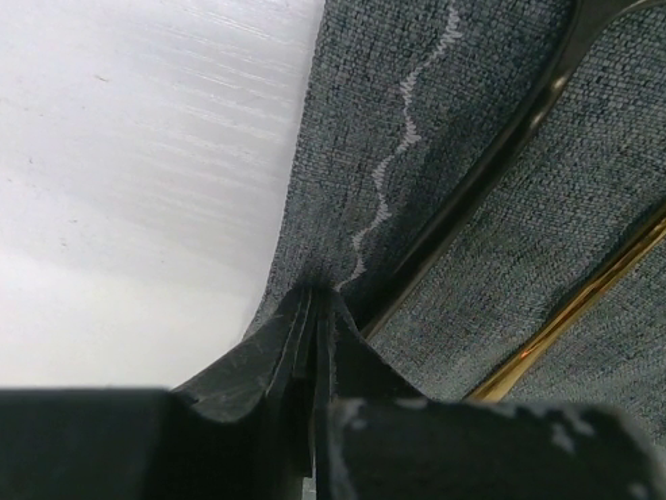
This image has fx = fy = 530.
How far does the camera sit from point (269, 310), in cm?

15

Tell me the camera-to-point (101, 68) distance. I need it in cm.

11

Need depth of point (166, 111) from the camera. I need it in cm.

11

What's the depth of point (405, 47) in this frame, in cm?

9

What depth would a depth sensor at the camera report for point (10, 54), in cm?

11

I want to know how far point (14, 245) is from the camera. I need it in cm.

16

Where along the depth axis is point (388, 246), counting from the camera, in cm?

13

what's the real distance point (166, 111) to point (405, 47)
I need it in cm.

5

